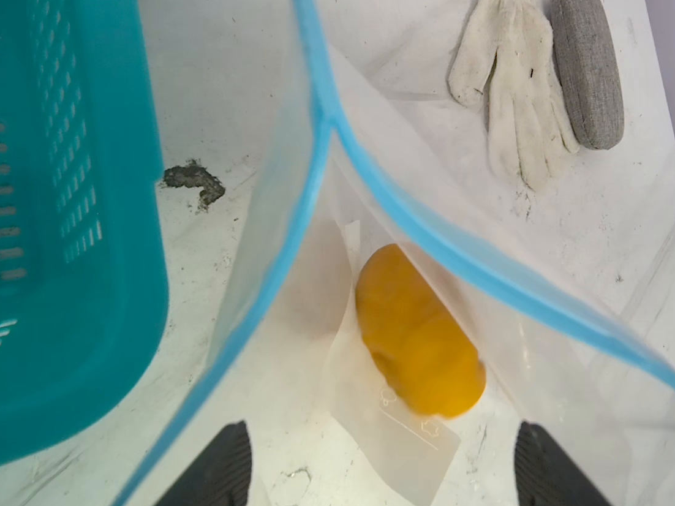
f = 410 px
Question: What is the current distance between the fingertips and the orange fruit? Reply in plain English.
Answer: It's 4 inches.

